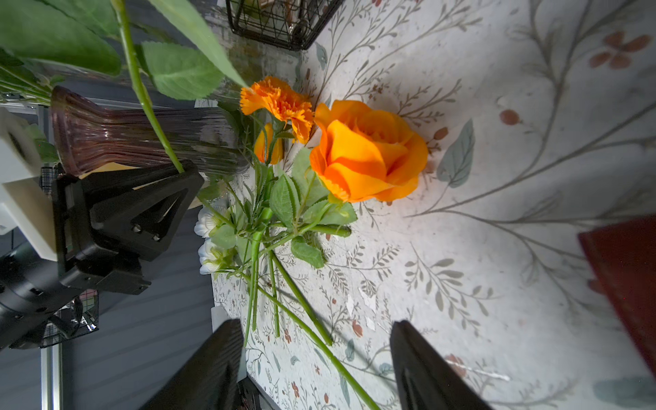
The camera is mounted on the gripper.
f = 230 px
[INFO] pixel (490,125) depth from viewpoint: 4.4 in
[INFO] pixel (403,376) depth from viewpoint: 2.9 in
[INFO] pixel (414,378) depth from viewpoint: 2.6 in
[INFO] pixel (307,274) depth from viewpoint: 10.4 in
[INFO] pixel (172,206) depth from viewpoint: 8.2 in
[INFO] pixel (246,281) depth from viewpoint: 17.5 in
